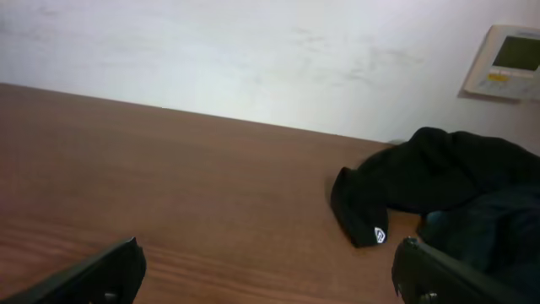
lateral delta fingertips to the dark garment located at [464, 174]
[cm] Positive means right. Answer: +28
Forward distance along the approach axis, fingertips to the dark garment located at [464, 174] in cm? Answer: 27
